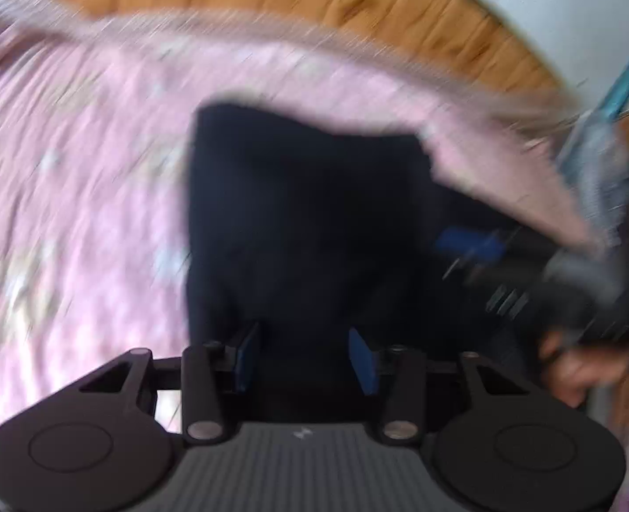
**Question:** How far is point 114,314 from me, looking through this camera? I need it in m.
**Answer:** Estimated at 0.142 m.

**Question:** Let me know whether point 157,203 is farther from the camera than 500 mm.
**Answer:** Nope.

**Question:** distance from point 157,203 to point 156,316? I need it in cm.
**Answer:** It's about 7.6 cm.

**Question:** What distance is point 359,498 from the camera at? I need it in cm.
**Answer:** 4.1 cm or so.

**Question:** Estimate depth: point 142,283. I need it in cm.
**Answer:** 15.7 cm from the camera.

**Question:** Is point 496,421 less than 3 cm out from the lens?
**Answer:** Nope.

